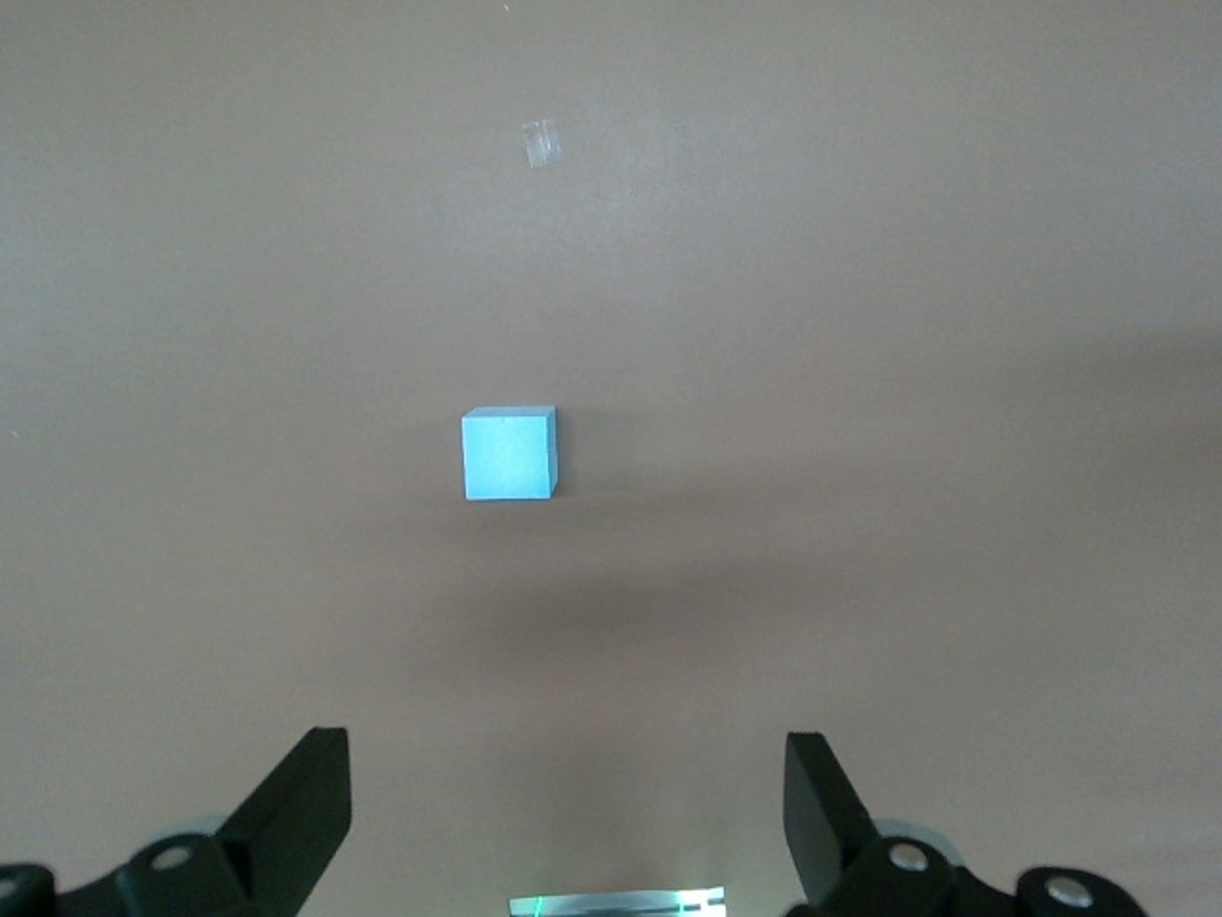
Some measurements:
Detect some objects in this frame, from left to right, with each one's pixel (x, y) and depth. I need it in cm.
light blue cube: [510, 453]; 53.8 cm
clear plastic piece: [541, 136]; 52.6 cm

